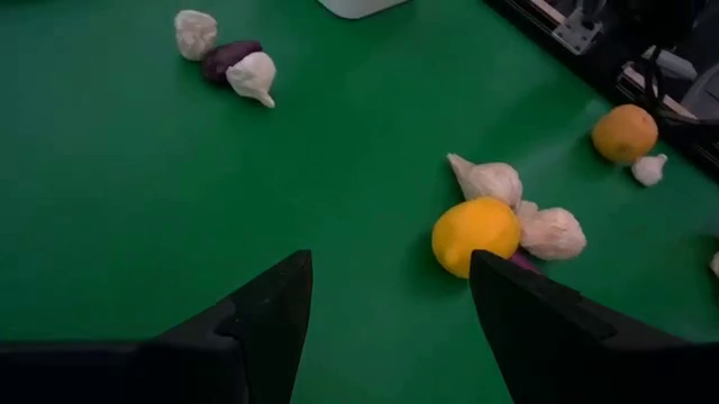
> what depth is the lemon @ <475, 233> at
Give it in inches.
8.6 inches
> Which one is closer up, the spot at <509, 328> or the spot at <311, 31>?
the spot at <509, 328>
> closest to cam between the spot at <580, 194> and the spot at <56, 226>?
the spot at <56, 226>
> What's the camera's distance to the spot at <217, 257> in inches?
8.0 inches
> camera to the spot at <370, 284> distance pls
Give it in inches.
9.0 inches
